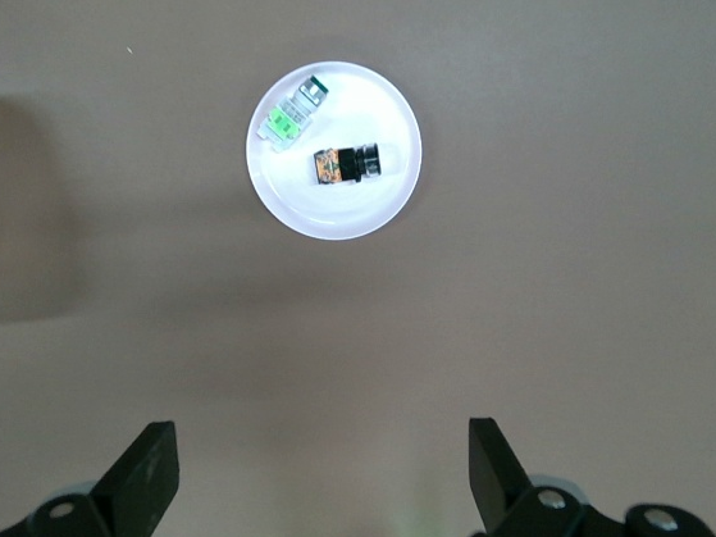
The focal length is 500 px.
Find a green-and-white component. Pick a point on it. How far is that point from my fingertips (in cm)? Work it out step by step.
Where the fingertips would meet: pixel (322, 428), depth ≈ 16.4 cm
Green-and-white component: pixel (291, 117), depth ≈ 50.0 cm
Forward = object depth - fingertip depth = 50.0 - 16.4 = 33.6 cm
Right of the fingertips ≈ -5.3 cm
Down from the fingertips ≈ -19.2 cm
Distance = √(forward² + right² + down²) = √(33.6² + (-5.3)² + (-19.2)²) = 39.1 cm
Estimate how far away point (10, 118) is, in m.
0.535
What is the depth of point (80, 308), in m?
0.587
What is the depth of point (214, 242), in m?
0.563
